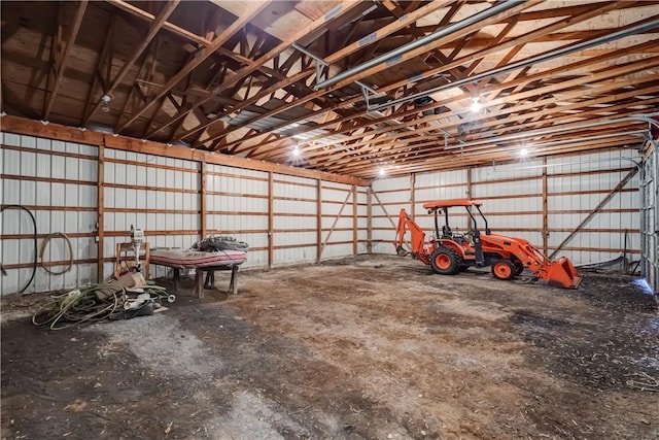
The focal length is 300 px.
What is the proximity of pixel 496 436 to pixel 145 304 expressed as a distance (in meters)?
4.32

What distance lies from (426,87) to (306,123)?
2.26 meters

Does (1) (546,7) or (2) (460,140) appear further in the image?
(2) (460,140)

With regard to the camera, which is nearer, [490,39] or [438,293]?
[490,39]

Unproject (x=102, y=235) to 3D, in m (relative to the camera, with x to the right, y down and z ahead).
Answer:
(-4.48, 0.30, 5.94)

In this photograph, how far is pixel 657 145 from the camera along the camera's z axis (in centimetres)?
499

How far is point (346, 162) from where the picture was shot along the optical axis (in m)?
9.21

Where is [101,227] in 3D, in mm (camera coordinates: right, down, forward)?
(-4495, 142, 5930)

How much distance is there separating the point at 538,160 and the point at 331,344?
27.5ft

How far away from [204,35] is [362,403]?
12.3 feet

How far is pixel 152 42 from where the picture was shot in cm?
386

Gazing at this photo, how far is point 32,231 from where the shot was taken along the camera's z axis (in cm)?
527

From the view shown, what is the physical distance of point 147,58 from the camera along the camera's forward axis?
401 cm

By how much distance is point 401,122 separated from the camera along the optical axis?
18.3 ft

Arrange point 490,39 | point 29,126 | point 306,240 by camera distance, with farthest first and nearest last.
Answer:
point 306,240 → point 29,126 → point 490,39

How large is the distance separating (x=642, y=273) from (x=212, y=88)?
9.56m

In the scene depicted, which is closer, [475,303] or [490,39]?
[490,39]

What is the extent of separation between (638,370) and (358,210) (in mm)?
9700

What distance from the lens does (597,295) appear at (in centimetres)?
516

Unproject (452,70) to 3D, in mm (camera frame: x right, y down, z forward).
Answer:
(1589, -1928, 3885)

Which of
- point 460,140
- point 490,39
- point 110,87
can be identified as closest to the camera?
point 490,39

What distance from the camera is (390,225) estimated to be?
11.6 meters

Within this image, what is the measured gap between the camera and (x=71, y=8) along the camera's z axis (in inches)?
128
